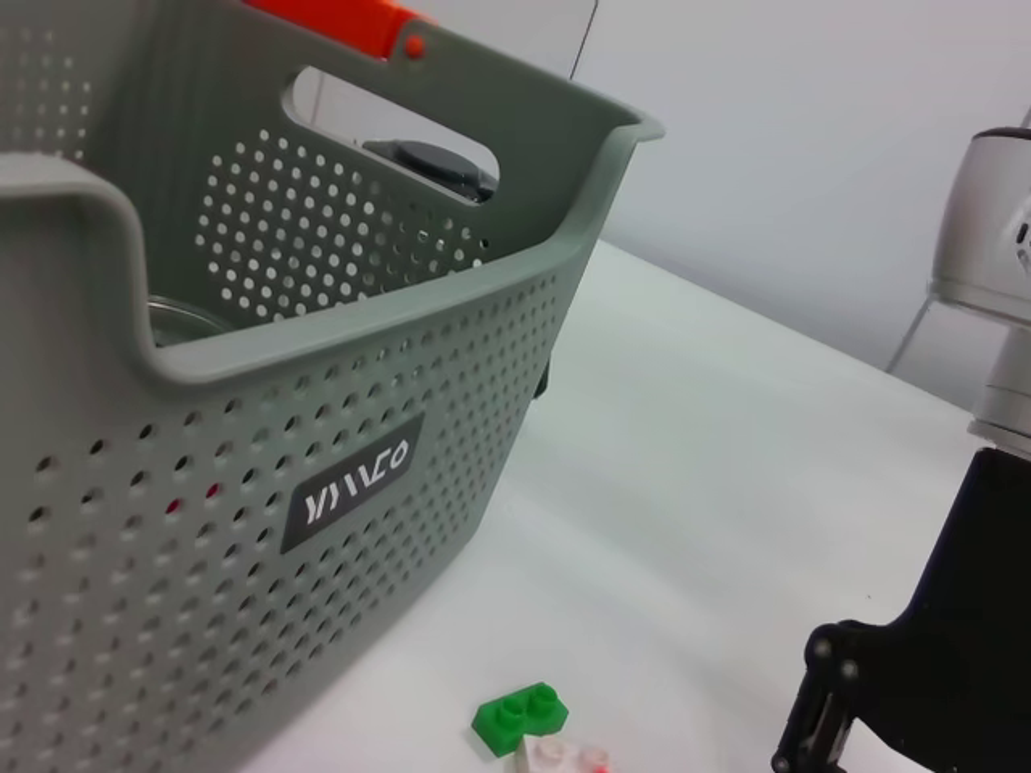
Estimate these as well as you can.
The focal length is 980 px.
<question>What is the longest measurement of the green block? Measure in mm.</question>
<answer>31 mm</answer>
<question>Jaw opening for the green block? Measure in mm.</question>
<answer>15 mm</answer>
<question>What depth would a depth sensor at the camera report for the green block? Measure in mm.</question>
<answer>337 mm</answer>
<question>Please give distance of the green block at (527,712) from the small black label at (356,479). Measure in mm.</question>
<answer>129 mm</answer>
